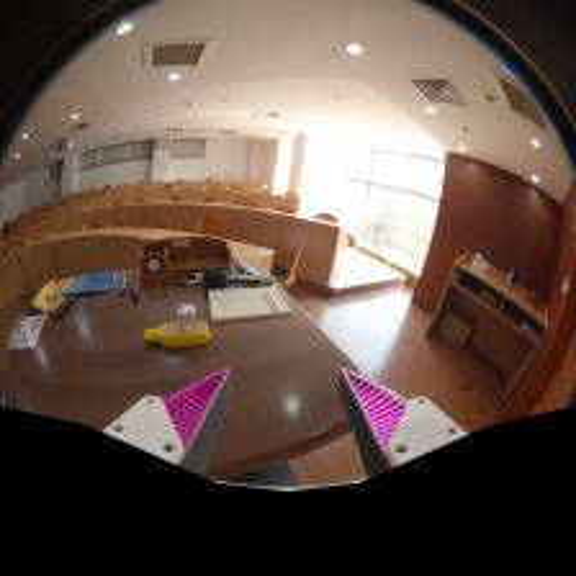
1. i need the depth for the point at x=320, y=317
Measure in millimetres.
2552 mm
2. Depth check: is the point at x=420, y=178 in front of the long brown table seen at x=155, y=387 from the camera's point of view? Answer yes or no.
no
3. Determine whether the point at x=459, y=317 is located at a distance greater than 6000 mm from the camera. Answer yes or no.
no
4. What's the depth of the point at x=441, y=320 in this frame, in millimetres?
2456 mm
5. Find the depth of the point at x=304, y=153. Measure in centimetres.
502.7 cm
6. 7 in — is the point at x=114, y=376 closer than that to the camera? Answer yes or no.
no
